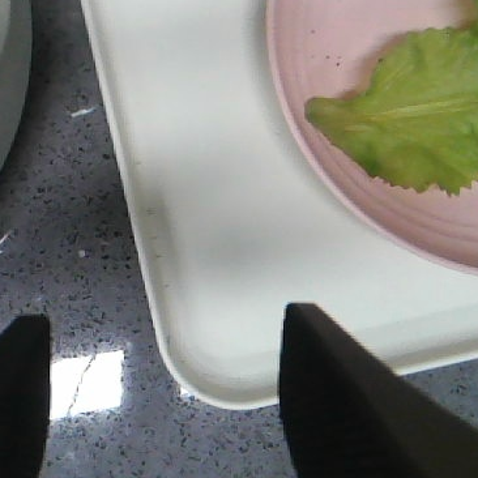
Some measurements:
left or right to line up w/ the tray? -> right
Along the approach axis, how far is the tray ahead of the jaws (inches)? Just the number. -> 5.6
